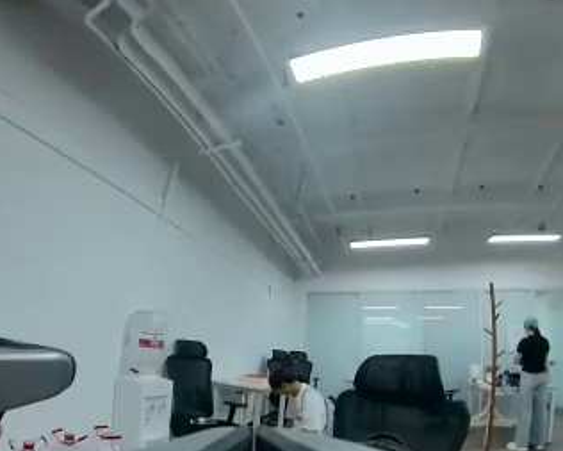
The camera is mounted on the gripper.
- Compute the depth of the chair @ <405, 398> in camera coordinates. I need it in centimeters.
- About 77.7 cm.
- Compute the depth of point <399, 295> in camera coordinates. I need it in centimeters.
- About 457.2 cm.
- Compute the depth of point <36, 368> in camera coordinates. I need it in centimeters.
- About 8.3 cm.
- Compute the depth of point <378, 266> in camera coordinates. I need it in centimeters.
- About 496.8 cm.
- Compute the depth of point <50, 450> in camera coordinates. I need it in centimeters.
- About 71.9 cm.
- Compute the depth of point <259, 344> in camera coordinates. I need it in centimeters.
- About 343.3 cm.
